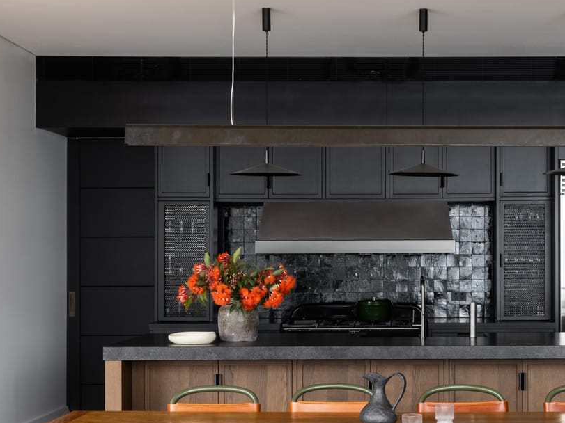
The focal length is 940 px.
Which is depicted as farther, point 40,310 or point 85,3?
point 40,310

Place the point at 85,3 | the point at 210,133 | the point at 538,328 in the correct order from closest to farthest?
the point at 210,133, the point at 85,3, the point at 538,328

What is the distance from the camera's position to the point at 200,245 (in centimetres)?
739

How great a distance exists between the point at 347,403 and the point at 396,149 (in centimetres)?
329

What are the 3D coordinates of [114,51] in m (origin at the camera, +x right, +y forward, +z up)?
(-1.13, 6.91, 1.10)

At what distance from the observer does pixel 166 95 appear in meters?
7.10

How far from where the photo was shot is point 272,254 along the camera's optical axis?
7.36 meters

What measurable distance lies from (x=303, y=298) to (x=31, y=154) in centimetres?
223

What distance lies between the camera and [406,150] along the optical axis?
7.05m

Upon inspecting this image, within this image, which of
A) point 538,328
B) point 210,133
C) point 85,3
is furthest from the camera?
point 538,328

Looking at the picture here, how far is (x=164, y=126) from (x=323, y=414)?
1.53 meters

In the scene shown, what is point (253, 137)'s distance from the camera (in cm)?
438

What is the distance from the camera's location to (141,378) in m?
5.37

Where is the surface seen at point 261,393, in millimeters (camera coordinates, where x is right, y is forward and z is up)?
(-114, 5327, -1025)

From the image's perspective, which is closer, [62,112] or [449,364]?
[449,364]

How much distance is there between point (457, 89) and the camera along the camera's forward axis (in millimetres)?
6746

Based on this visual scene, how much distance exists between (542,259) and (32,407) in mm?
3846

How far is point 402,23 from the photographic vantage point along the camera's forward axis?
18.9 ft

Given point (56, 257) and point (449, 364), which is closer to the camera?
point (449, 364)

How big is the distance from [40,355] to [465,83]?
12.1ft

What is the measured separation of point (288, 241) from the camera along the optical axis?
7.03 metres

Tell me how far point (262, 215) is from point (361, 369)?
89.1 inches

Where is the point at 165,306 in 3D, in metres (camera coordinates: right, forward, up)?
(-0.87, 7.35, -0.73)
